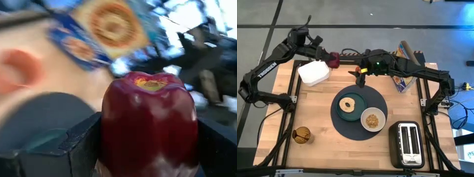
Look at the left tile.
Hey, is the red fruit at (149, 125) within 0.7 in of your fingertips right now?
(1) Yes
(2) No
2
